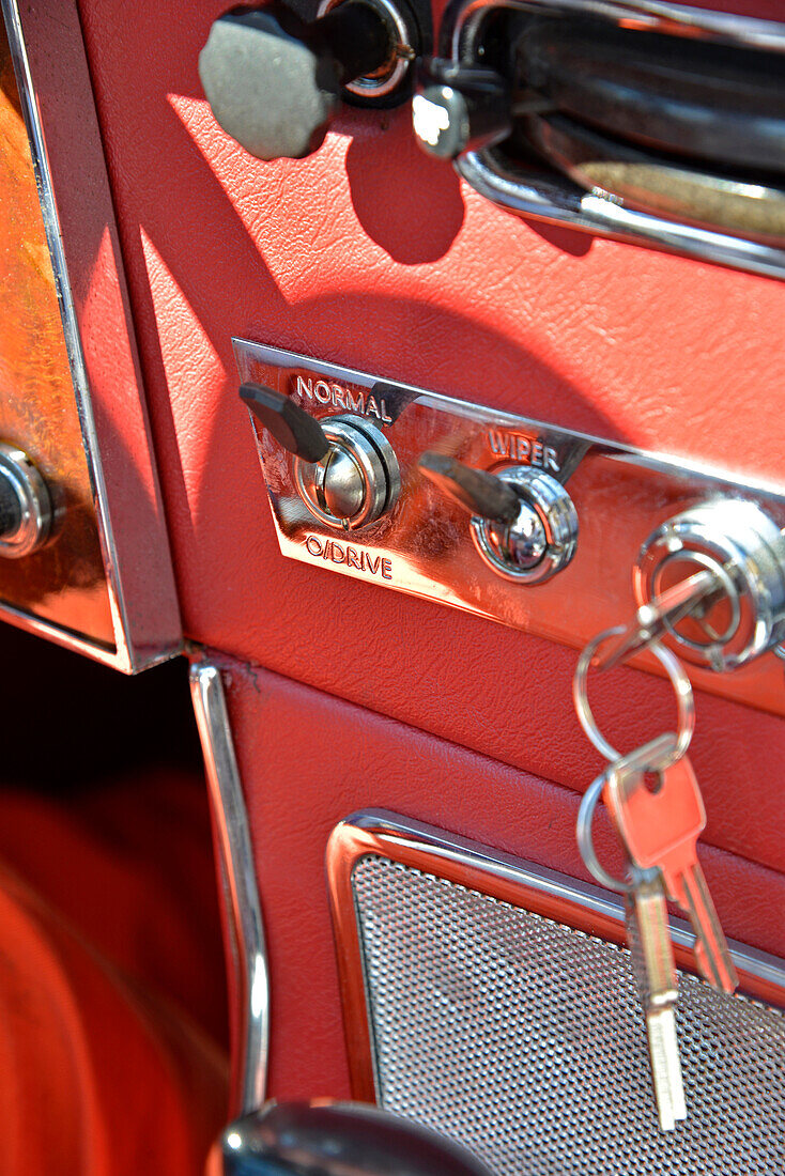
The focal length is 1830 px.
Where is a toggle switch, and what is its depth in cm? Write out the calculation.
Location: (331, 459)
Opposite edges: (244, 384), (388, 510)
Size in pixels = √((388 − 244)² + (510 − 384)²) = 191 px
Real size ≈ 3.8 cm
Depth = focal length × real size ÷ size in pixels = 1830 × 3.8 ÷ 191 = 36.4 cm
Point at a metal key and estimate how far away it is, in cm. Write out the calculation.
Location: (656, 990)
Opposite edges: (642, 870), (672, 1129)
Size in pixels = √((672 − 642)² + (1129 − 870)²) = 261 px
Real size ≈ 4.6 cm
Depth = focal length × real size ÷ size in pixels = 1830 × 4.6 ÷ 261 = 32.3 cm
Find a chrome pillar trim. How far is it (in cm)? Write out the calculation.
Location: (235, 891)
Opposite edges: (211, 665), (257, 1109)
Size in pixels = √((257 − 211)² + (1109 − 665)²) = 446 px
Real size ≈ 11.3 cm
Depth = focal length × real size ÷ size in pixels = 1830 × 11.3 ÷ 446 = 46.4 cm
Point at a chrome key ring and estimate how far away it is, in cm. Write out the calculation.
Location: (676, 683)
Opposite edges: (575, 669), (693, 726)
Size in pixels = √((693 − 575)² + (726 − 669)²) = 131 px
Real size ≈ 2.3 cm
Depth = focal length × real size ÷ size in pixels = 1830 × 2.3 ÷ 131 = 32.1 cm
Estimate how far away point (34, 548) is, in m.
0.432
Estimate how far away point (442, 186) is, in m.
0.334
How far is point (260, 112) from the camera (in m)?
0.327
